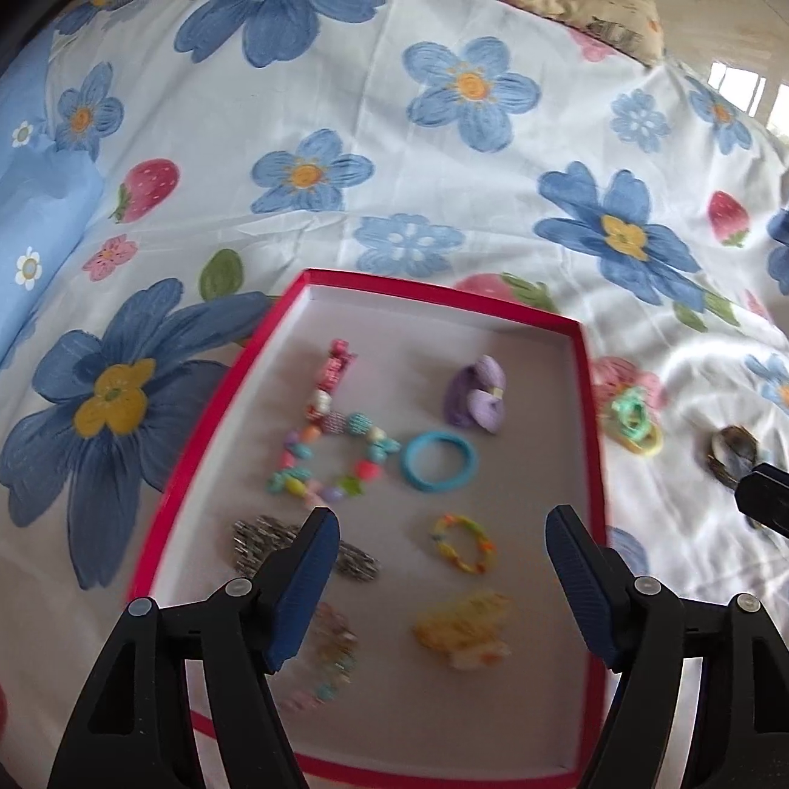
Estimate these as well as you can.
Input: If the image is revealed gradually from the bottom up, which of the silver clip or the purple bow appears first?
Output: The silver clip.
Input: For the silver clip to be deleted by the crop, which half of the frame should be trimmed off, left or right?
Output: Left.
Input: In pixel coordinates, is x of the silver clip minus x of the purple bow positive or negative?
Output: Negative.
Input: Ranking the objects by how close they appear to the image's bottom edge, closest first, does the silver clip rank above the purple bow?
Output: Yes.
